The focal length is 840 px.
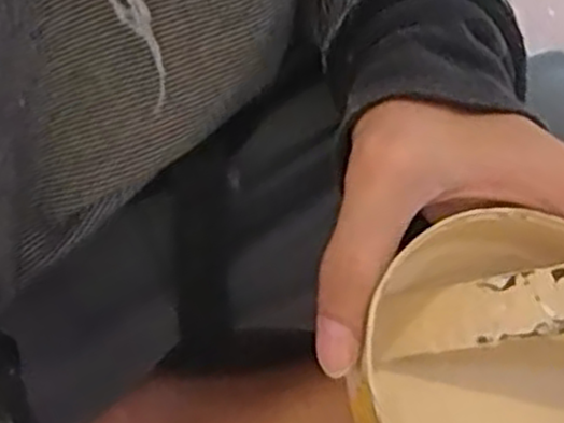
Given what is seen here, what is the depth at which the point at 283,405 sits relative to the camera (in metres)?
0.440

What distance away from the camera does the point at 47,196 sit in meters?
0.360

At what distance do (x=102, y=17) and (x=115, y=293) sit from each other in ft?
0.480

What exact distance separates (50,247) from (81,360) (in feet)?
0.214

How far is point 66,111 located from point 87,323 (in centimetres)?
11.3

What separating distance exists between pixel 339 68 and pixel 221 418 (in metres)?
0.212

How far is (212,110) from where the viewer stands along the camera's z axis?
0.343 m

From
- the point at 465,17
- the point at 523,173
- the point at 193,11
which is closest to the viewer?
the point at 523,173

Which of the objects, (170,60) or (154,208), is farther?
(154,208)

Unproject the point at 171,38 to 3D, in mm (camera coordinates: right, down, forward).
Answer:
(-42, -66, 322)

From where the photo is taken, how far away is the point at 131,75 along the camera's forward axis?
0.332 meters

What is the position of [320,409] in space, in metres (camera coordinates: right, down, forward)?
(0.020, 0.101, 0.437)

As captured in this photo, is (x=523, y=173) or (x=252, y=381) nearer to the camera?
(x=523, y=173)

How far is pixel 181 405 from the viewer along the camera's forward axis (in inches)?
17.42

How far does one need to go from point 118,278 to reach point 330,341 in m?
0.198

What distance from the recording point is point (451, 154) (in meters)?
0.247

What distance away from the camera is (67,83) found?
13.15 inches

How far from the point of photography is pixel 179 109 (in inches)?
13.40

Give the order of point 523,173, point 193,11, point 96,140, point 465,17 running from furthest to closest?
point 96,140 > point 193,11 > point 465,17 > point 523,173

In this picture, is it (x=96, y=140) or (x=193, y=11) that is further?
(x=96, y=140)

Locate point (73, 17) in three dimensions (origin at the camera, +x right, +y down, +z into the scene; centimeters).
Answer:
(-7.6, -7.1, 31.4)

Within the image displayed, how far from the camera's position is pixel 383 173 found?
0.761 ft

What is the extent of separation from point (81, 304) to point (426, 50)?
216 millimetres
